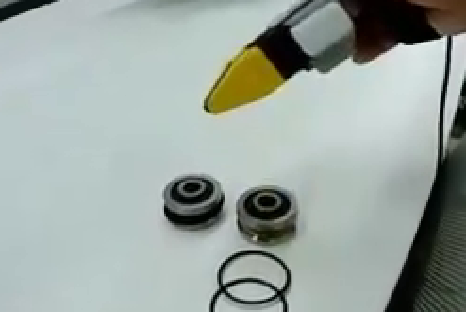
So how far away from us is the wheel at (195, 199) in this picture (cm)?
About 27.0 cm.
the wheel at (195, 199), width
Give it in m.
Probably around 0.041 m.
